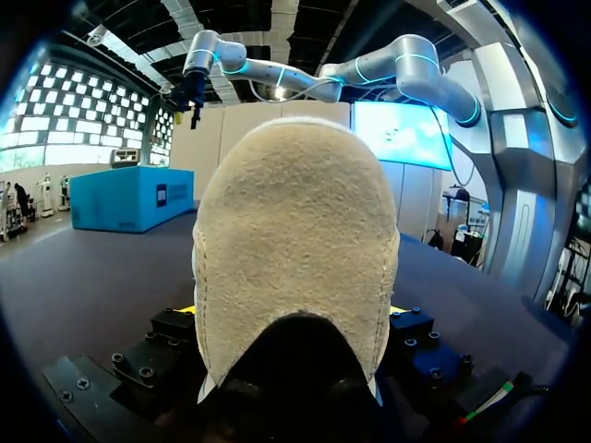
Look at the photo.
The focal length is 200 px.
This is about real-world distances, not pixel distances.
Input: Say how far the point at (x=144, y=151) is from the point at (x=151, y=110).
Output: 1.51m
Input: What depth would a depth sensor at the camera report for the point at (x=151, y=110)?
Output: 4.34m
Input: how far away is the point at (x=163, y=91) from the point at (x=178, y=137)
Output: 4.56m
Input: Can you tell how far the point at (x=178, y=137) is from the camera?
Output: 2.18m
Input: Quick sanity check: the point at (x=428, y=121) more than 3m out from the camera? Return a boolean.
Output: false
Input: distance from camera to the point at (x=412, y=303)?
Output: 0.17m
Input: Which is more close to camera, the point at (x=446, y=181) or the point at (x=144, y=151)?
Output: the point at (x=446, y=181)
